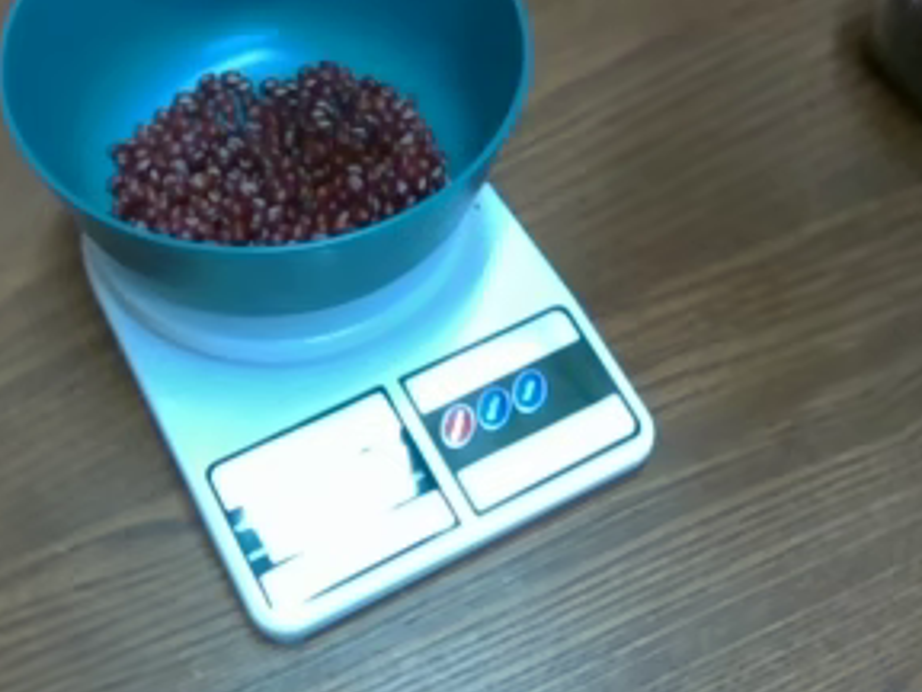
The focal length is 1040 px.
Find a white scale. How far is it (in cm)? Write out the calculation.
Location: (385, 424)
Opposite edges: (170, 451), (545, 263)
Apparent size = √((545 - 170)² + (451 - 263)²) = 419 px
True size ≈ 15.1 cm
Depth = focal length × true size / apparent size = 1040 × 15.1 / 419 = 37.5 cm
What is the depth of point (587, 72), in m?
0.465
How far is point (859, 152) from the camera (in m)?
0.441
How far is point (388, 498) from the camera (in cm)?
34.6
